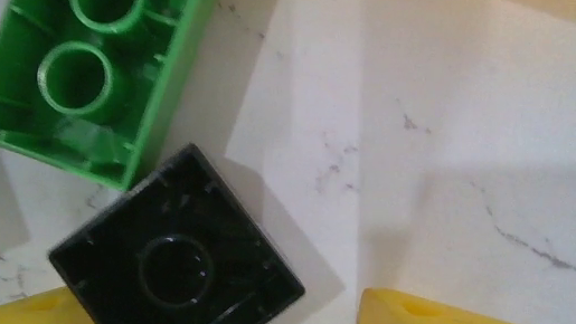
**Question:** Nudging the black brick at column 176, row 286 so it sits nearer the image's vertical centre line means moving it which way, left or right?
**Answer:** right

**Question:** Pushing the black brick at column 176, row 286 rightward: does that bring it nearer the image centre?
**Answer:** yes

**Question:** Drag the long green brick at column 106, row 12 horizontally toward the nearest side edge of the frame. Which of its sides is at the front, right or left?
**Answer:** left

